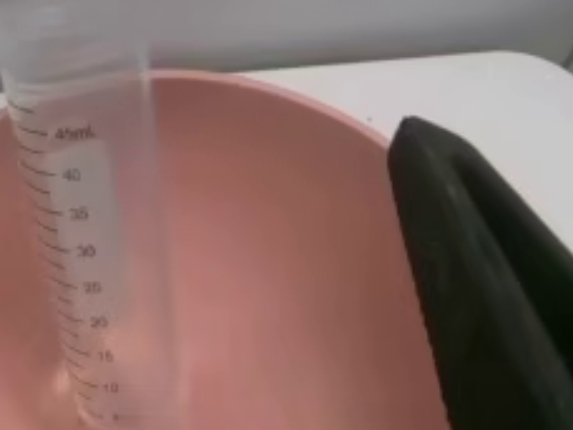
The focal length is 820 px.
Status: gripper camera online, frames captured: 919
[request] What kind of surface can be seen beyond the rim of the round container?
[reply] A plain white surface
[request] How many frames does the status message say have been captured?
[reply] The status message says 919 frames have been captured.
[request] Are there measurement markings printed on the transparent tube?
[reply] Yes, the tube has a printed scale with lines and numbers.
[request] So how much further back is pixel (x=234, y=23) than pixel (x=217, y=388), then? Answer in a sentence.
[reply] The difference in camera distance, pixel (x=234, y=23) minus pixel (x=217, y=388), is 59 millimetres.
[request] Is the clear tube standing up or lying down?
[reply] The clear tube is standing upright.
